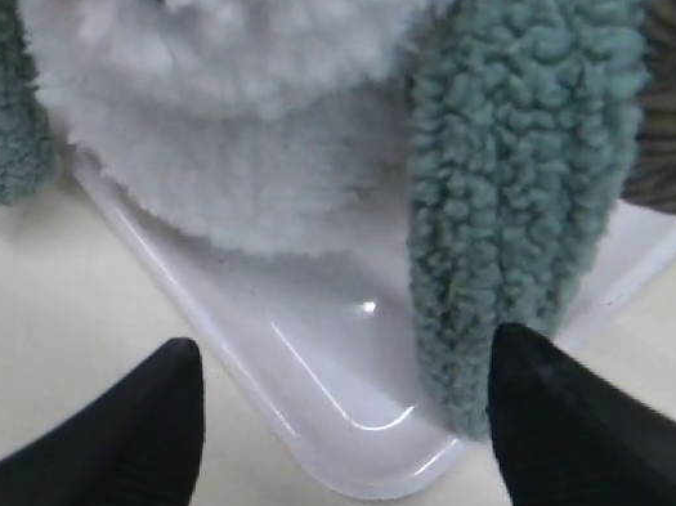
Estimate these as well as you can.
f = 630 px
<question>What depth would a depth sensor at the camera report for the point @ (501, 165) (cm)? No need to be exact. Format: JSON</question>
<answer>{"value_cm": 11}</answer>
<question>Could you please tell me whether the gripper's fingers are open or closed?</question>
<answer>Open</answer>
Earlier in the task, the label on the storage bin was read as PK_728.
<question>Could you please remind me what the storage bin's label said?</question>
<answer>The storage bin's label said PK_728.</answer>
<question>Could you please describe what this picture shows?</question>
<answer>A fluffy white item and nubbly teal fabric pieces rest on a glossy white tray on a pale surface, with two dark gripper fingers at the bottom edge.</answer>
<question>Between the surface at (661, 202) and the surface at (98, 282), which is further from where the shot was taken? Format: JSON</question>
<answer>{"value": "surface at (98, 282)"}</answer>
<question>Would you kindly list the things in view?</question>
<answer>White tray, fluffy white item, teal fabric pieces, grey-brown striped item, dark gripper fingers, pale surface</answer>
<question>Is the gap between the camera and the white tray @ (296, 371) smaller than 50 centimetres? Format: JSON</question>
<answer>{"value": true}</answer>
